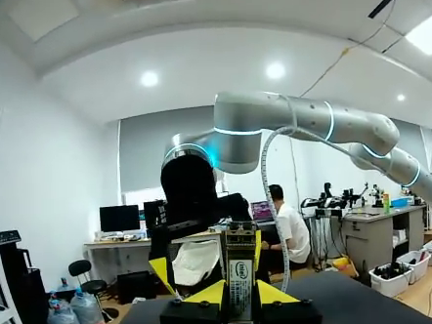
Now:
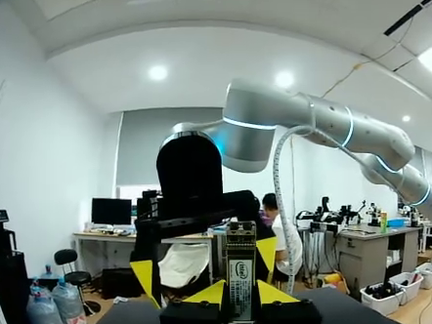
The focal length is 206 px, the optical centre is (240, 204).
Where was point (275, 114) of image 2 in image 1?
[259, 120]
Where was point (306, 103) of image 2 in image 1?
[286, 106]
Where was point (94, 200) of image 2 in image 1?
[101, 209]
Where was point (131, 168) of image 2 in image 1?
[134, 174]
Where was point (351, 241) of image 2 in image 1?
[355, 224]
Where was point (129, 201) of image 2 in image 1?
[136, 206]
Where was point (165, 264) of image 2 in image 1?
[177, 264]
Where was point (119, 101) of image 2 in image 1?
[115, 110]
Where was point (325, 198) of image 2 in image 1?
[327, 184]
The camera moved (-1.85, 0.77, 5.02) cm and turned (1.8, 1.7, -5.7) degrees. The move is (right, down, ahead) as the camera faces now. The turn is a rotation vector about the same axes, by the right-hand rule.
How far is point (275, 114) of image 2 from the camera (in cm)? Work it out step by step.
Same point in image 1: (259, 120)
Lens distortion: too large to triangulate
Depth by eye ≈ 31.8 cm
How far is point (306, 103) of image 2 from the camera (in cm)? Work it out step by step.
Same point in image 1: (286, 106)
Lens distortion: too large to triangulate
Depth by eye ≈ 31.9 cm
